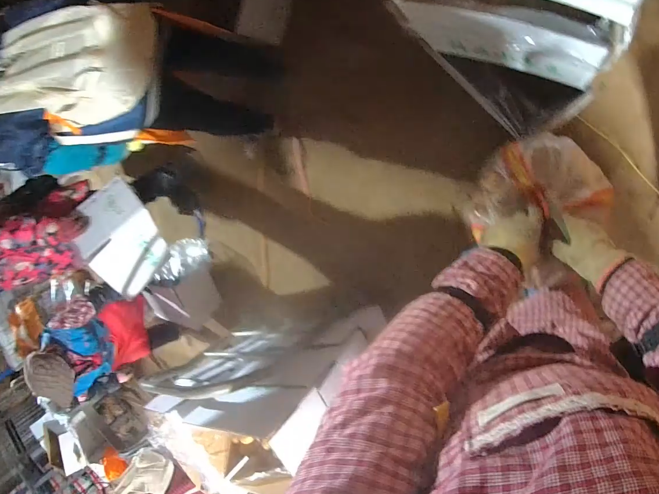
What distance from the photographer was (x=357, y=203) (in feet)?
4.172

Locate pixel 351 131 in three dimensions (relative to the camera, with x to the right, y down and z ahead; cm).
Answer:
(6.8, -40.4, 120.8)

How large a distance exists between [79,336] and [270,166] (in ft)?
3.738

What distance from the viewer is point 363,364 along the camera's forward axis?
1.013 feet

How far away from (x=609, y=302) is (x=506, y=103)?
0.577 metres

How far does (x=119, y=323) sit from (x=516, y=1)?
2.010 metres

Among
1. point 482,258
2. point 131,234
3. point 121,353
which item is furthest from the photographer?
point 121,353

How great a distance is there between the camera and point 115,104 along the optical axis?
0.613m

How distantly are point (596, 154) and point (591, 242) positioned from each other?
2.203ft

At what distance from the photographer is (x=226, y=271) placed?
67.14 inches

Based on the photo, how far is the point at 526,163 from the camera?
510 millimetres

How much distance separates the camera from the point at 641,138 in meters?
0.714

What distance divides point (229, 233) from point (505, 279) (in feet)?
4.722

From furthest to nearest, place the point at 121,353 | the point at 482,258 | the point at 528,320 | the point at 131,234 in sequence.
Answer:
the point at 121,353, the point at 131,234, the point at 528,320, the point at 482,258

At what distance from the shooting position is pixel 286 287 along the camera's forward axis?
154.4cm

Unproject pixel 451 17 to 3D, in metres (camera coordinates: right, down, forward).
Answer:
(0.212, -0.446, 0.550)

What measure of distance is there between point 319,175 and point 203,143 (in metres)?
0.666

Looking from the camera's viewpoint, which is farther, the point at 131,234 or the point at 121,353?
the point at 121,353

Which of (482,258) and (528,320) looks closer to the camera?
(482,258)

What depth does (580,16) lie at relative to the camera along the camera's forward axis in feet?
1.242

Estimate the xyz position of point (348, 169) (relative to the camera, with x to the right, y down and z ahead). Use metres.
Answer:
(0.065, -0.278, 1.268)

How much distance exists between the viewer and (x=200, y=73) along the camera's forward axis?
0.973 meters
